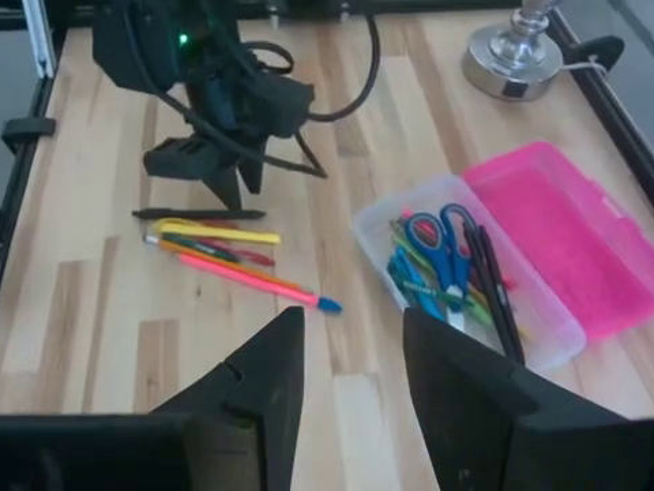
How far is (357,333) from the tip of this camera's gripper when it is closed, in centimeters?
32.5

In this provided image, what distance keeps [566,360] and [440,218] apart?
0.18 meters

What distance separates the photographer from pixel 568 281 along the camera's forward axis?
46.5cm

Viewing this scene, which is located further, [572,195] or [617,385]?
[572,195]

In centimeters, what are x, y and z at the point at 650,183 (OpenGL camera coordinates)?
(38.4, 7.4, -53.5)

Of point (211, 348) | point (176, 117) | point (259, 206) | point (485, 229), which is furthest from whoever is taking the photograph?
point (176, 117)

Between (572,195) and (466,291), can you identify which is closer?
(466,291)

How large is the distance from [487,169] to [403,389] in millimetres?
269

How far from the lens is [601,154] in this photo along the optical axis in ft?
1.86

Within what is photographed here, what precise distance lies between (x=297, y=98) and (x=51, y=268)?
0.31 m

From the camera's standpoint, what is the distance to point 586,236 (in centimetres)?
49.5

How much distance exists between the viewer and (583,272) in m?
0.47

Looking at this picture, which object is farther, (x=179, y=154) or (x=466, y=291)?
(x=466, y=291)

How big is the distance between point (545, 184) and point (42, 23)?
2.219ft

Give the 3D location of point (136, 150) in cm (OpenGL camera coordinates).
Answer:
(-23.1, 11.5, -53.0)

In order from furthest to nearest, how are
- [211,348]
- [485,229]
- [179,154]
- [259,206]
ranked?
1. [259,206]
2. [485,229]
3. [211,348]
4. [179,154]

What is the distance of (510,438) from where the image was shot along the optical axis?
0.06 meters

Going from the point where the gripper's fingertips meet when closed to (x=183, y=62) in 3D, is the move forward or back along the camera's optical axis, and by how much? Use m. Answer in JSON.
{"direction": "forward", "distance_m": 0.192}

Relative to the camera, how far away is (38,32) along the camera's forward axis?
57.6cm

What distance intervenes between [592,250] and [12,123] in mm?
693

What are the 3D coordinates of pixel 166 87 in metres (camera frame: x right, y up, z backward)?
(-0.110, 0.108, -0.301)

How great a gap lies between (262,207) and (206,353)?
173 mm

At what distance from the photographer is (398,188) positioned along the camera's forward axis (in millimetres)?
522

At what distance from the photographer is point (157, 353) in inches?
15.97

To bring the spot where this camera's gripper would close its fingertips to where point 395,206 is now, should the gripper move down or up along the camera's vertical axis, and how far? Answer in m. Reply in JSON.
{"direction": "up", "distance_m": 0.061}

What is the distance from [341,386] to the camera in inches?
15.76

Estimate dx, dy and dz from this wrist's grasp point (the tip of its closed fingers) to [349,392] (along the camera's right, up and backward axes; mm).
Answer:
(13, -112, -289)
